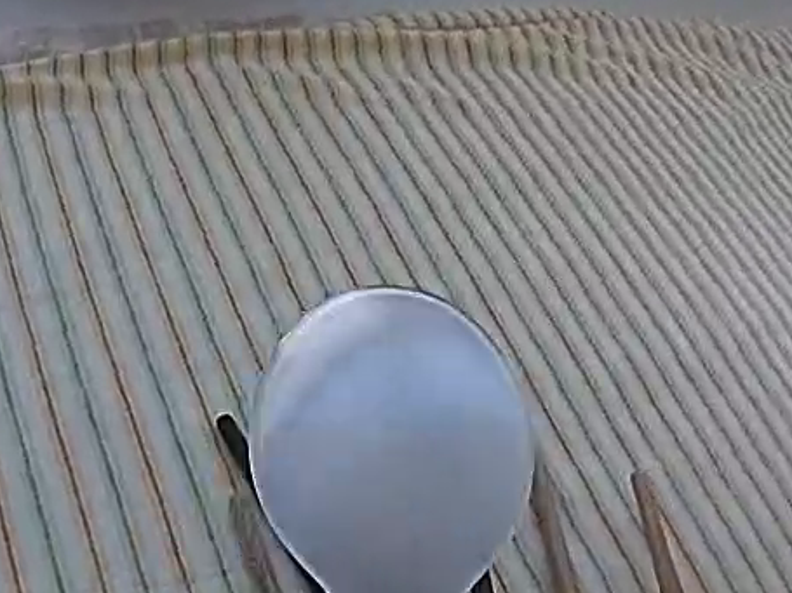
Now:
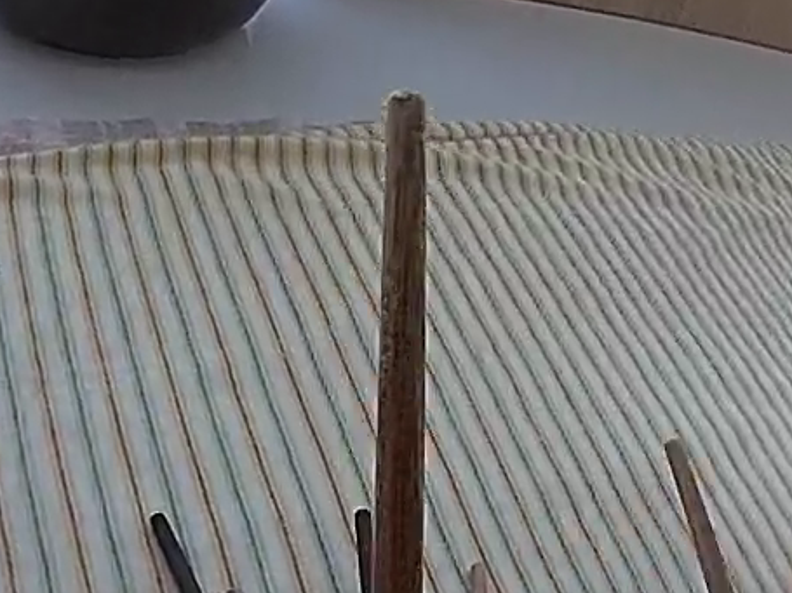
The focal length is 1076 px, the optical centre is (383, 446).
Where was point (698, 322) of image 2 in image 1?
[743, 202]
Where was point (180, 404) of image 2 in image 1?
[234, 302]
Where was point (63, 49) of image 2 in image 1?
out of view
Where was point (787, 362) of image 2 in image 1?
out of view
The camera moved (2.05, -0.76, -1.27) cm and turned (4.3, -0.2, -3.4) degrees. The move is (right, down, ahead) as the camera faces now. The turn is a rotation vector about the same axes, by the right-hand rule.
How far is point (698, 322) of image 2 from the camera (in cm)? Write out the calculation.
In image 1: (743, 202)
Lens distortion: too large to triangulate
Depth by eye ≈ 40.5 cm
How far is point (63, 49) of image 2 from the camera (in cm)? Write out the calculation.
In image 1: out of view, so can't triangulate
Depth by eye ≈ 40.4 cm
